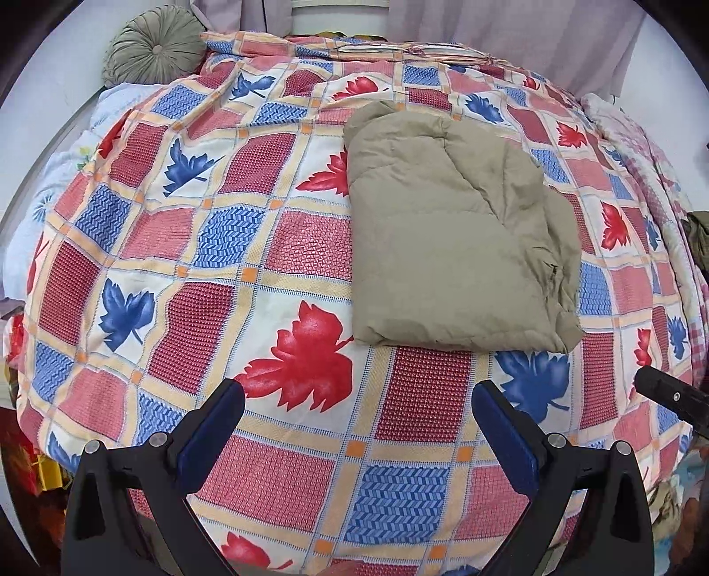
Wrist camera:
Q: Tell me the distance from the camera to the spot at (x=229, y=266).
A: 31.5 centimetres.
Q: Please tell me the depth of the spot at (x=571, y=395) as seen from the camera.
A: 28.1 centimetres.
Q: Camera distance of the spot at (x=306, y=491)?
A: 23.7 centimetres.
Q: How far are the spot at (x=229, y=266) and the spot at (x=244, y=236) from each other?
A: 4.9 centimetres.
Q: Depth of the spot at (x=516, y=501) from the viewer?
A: 21.7 centimetres.
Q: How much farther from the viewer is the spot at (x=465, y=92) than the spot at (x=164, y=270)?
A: 16.0 centimetres.
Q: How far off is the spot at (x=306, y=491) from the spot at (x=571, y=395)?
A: 36.7 centimetres.
